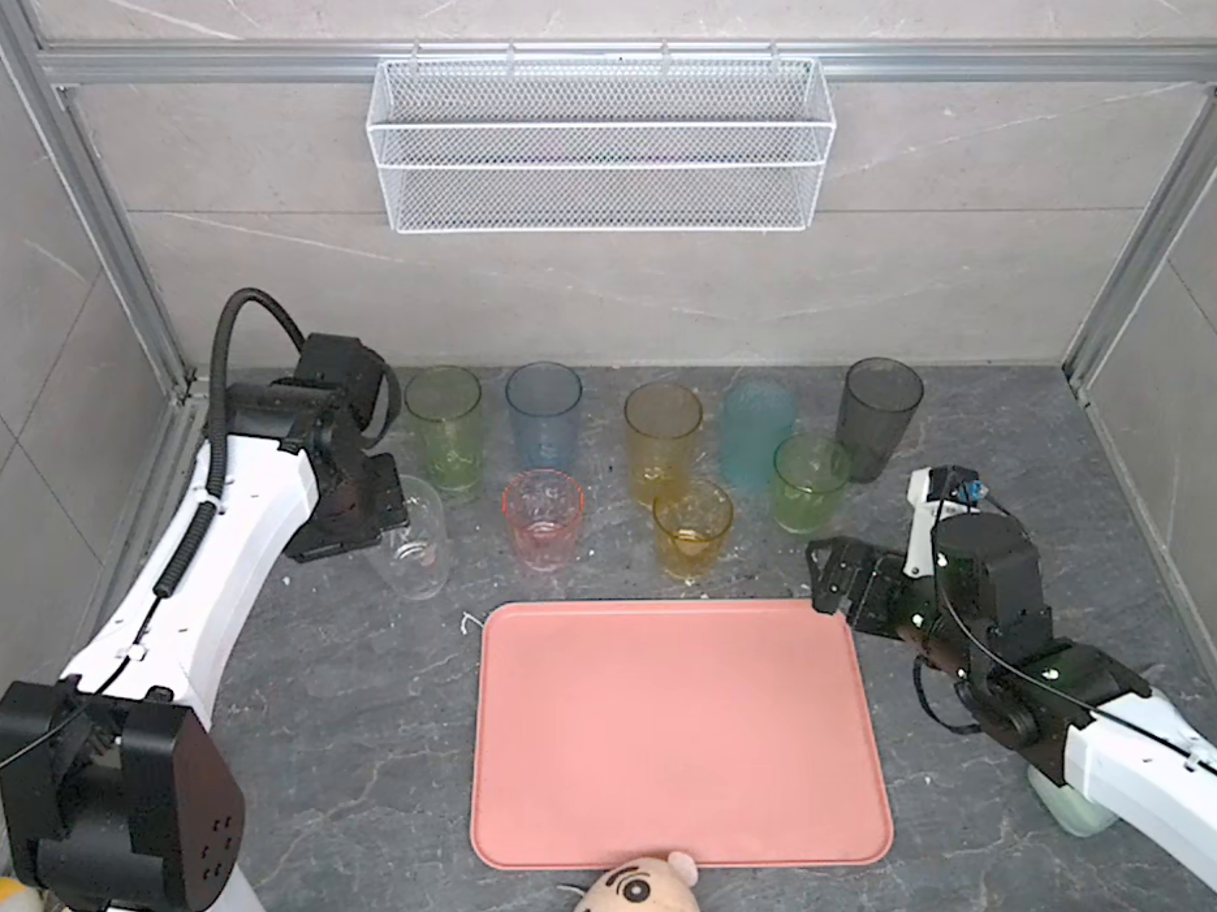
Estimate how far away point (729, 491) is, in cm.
111.3
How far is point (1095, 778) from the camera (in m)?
0.563
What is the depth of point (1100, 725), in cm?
56.1
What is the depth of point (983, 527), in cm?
65.7
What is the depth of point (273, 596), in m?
1.023
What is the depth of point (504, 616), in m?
0.995
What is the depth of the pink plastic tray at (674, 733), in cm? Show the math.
Edge pixels: (471, 733), (876, 733)
Real size ≈ 39.1 cm
Apparent size = 876 - 471 = 405 px
Focal length ≈ 950 px
Depth = focal length × real size / apparent size = 950 × 39.1 / 405 = 91.7 cm
